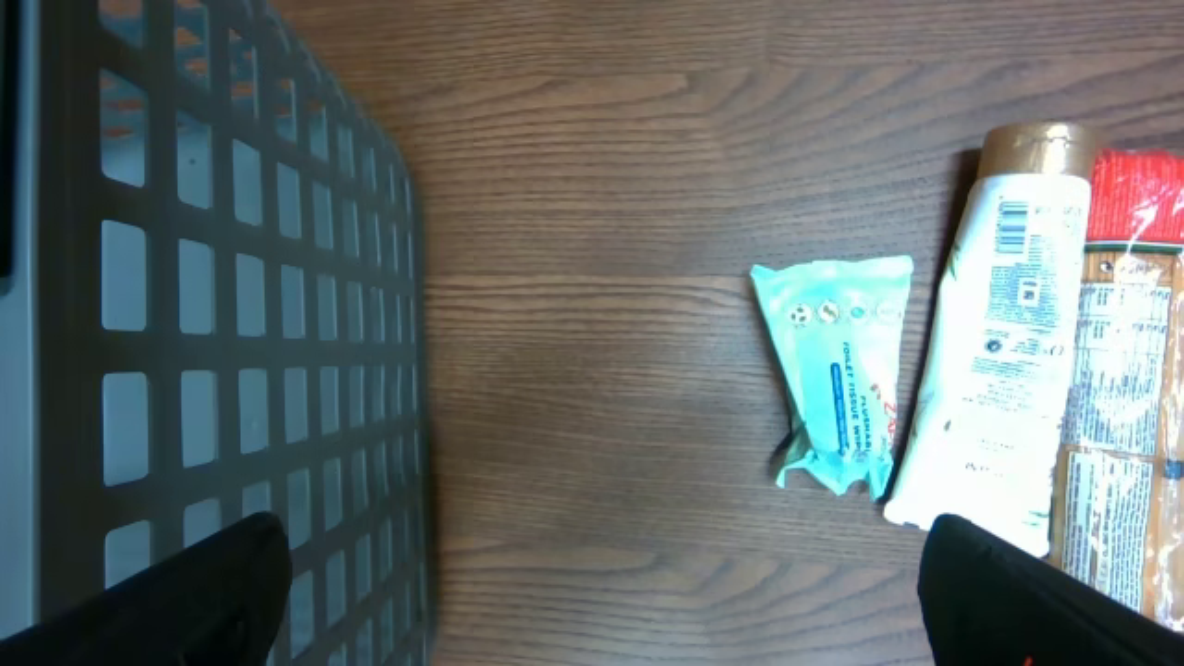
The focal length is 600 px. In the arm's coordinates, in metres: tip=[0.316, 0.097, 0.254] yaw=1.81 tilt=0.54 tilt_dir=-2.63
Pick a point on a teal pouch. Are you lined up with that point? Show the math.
Teal pouch: at (833, 302)
Spot straight below the gripper: (660, 419)
Offset right in the picture ≈ 0.092 m
Offset up in the picture ≈ 0.065 m
Picture right, in the arm's axes = (cos(yaw), sin(yaw)) = (cos(1.81), sin(1.81)) = (-0.237, 0.972)
Picture up, in the arm's axes = (-sin(yaw), cos(yaw)) = (-0.972, -0.237)
Move = offset right · picture right + offset up · picture up = 0.092 · (-0.237, 0.972) + 0.065 · (-0.972, -0.237) = (-0.085, 0.074) m
Goal = tip + move = (0.316, 0.097) + (-0.085, 0.074) = (0.231, 0.171) m
Distance to move = √((-0.085)² + 0.074²) = 0.113 m
Lined up (within 0.02 m)? 0.113 ≥ 0.02, so no
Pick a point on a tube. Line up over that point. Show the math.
Tube: at (985, 437)
Spot straight below the gripper: (660, 419)
Offset right in the picture ≈ 0.165 m
Offset up in the picture ≈ -0.004 m
Picture right, in the arm's axes = (cos(yaw), sin(yaw)) = (cos(1.81), sin(1.81)) = (-0.237, 0.972)
Picture up, in the arm's axes = (-sin(yaw), cos(yaw)) = (-0.972, -0.237)
Move = offset right · picture right + offset up · picture up = 0.165 · (-0.237, 0.972) + (-0.004) · (-0.972, -0.237) = (-0.035, 0.161) m
Goal = tip + move = (0.316, 0.097) + (-0.035, 0.161) = (0.281, 0.258) m
Distance to move = √((-0.035)² + 0.161²) = 0.165 m
Lined up before the move (within 0.02 m)? 0.165 ≥ 0.02, so no
